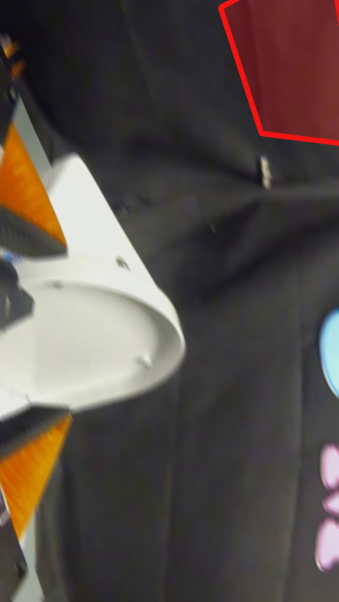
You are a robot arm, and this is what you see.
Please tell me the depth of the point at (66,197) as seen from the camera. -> About 30.4cm.
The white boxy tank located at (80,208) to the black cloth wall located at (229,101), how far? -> About 90.0cm.
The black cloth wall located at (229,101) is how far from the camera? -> About 89.9cm.
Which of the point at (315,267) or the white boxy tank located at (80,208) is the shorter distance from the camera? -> The white boxy tank located at (80,208).
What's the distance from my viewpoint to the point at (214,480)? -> About 72.7cm.
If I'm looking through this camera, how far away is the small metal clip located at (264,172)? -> About 110.2cm.
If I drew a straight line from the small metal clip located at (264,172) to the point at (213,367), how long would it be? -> About 80.8cm.
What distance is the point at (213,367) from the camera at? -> About 88.7cm.
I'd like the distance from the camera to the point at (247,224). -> About 111.1cm.
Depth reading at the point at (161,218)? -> About 126.1cm.
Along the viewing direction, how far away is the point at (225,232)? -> About 113.0cm.
